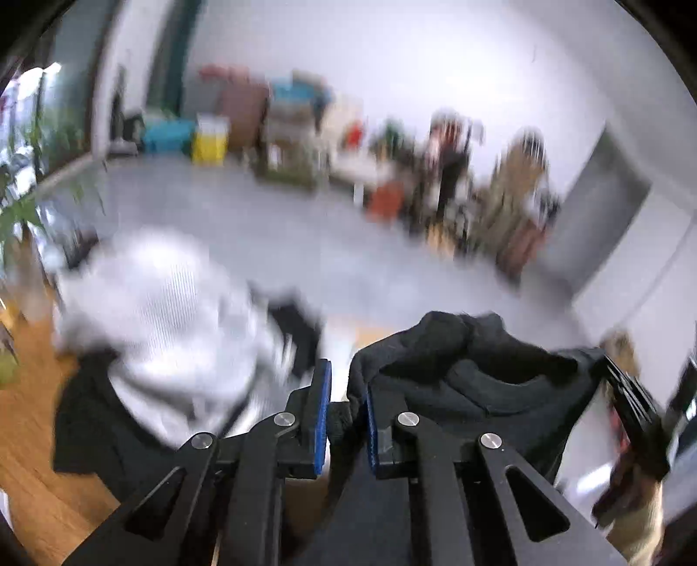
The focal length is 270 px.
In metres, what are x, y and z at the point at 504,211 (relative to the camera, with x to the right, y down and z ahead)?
(1.500, -0.805, 2.127)

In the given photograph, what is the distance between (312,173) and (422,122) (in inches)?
45.06

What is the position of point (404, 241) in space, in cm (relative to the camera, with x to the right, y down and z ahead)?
(42.6, -39.9, 187.4)

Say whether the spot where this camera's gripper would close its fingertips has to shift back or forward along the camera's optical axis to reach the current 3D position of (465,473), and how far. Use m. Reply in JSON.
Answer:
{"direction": "back", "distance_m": 0.073}

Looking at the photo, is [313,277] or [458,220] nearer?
[313,277]

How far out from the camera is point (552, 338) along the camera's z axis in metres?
1.886

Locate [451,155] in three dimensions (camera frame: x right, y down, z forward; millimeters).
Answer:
(700, -942, 1505)

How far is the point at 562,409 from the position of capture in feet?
0.544

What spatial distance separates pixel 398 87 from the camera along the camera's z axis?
1729 mm

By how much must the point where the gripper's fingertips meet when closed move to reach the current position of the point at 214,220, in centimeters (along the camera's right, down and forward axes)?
(-70.0, -43.9, 113.7)

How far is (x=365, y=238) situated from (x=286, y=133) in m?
1.008

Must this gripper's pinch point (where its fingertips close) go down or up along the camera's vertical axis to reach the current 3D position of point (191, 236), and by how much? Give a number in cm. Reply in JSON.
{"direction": "up", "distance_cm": 33.2}

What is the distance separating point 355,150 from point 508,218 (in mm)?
1570

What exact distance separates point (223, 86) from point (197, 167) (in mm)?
807

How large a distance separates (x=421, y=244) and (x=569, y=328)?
2.154 meters

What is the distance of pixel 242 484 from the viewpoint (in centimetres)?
4.8

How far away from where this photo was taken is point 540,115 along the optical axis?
1653mm

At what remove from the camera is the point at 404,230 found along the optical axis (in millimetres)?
1995

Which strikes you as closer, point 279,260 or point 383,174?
point 279,260

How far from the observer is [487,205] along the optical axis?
210.8cm

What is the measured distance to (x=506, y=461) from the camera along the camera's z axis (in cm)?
5.1

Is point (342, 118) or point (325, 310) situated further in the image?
point (342, 118)

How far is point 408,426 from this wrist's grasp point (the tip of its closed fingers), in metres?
0.063

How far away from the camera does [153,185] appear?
128.6cm

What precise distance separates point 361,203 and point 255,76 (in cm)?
153.8
